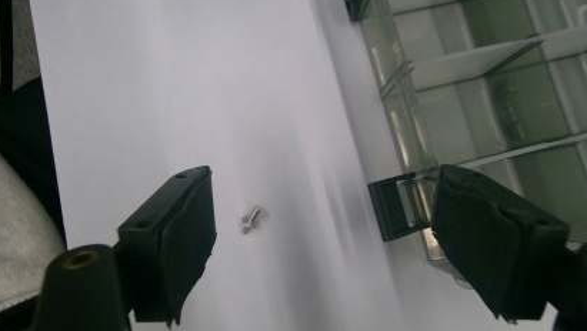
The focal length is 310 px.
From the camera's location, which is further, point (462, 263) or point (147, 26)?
point (147, 26)

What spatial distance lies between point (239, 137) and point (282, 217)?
4.9 cm

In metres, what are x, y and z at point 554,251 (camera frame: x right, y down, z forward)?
(0.053, 0.018, 0.063)

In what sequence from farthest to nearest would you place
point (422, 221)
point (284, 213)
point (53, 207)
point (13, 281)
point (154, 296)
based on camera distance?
point (53, 207) > point (13, 281) > point (284, 213) > point (422, 221) > point (154, 296)

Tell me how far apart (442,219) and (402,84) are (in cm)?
7.1

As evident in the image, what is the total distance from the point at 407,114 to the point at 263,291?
0.371ft

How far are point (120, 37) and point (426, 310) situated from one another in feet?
0.73

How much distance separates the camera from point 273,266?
0.16 metres

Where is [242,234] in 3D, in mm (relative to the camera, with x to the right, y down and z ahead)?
(-27, 36, 163)

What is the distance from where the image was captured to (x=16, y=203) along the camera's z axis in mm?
215

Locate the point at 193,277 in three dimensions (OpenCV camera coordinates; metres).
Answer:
(-0.026, 0.029, 0.079)

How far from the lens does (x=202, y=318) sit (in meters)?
0.16

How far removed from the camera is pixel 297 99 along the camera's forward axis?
173mm

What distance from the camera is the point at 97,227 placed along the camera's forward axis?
0.529 ft

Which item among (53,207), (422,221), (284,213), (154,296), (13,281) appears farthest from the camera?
(53,207)

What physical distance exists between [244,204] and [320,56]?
94mm

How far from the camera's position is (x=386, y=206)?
13.7cm

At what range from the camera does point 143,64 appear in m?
0.17

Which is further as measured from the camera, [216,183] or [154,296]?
[216,183]

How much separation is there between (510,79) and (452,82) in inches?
1.08

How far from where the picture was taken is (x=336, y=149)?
0.17 metres

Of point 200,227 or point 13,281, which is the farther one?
point 13,281

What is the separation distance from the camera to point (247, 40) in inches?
6.91
